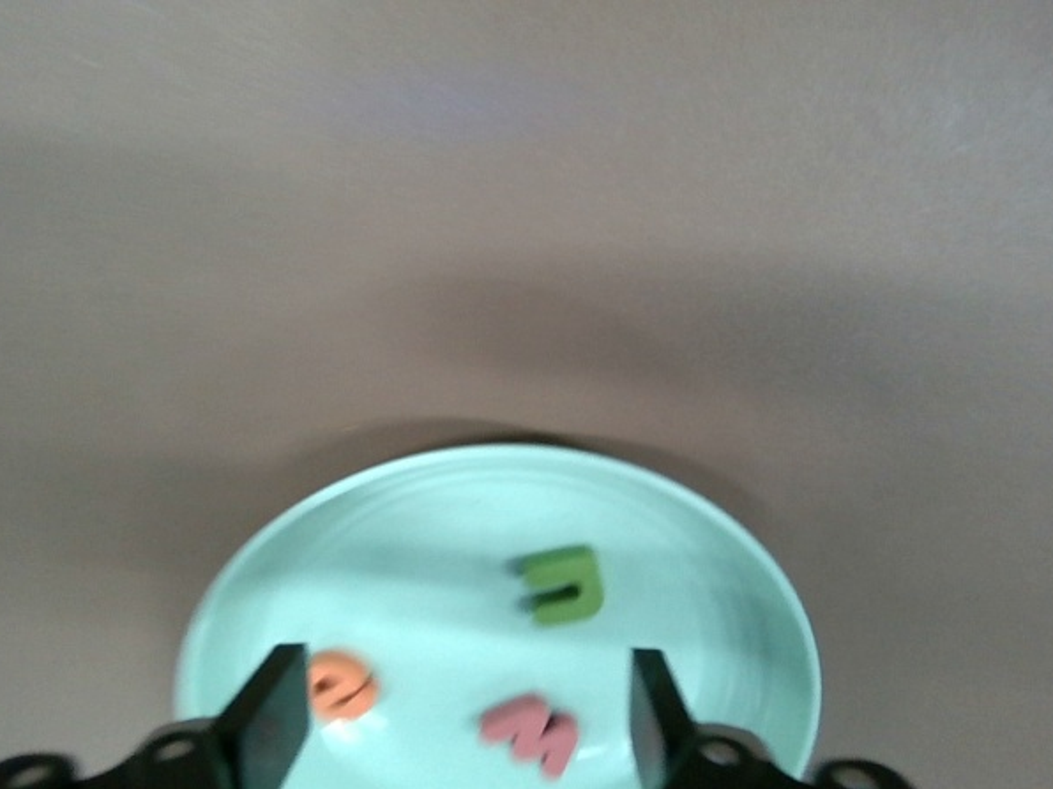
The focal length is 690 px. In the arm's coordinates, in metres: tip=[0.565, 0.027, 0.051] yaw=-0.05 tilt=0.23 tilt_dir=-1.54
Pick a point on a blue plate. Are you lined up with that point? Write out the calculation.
Blue plate: pixel (391, 565)
Where the gripper would land: (478, 558)
Error right in the picture ≈ -0.027 m
Error up in the picture ≈ -0.001 m
Picture right, in the arm's axes = (cos(yaw), sin(yaw)) = (cos(-0.05), sin(-0.05)) = (0.999, -0.050)
Picture up, in the arm's axes = (-sin(yaw), cos(yaw)) = (0.050, 0.999)
Move = error right × picture right + error up × picture up = -0.027 × (0.999, -0.050) + (-0.001) × (0.050, 0.999) = (-0.027, 0.000) m
New position = tip + move = (0.565, 0.027) + (-0.027, 0.000) = (0.538, 0.027) m
Length of the move = √((-0.027)² + 0.000²) = 0.027 m
Lined up (within 0.02 m)? 0.027 ≥ 0.02, so no
